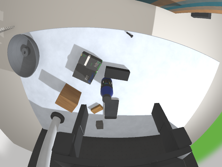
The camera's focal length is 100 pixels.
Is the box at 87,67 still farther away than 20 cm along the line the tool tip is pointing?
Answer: yep
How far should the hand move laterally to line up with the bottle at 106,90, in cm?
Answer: left: 2.7
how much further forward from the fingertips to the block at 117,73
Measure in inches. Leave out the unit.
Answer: 10.8
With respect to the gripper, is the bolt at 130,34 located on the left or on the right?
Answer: right
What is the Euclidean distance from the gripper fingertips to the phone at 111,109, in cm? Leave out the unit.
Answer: 40.6
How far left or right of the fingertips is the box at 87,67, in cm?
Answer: left: 9.9
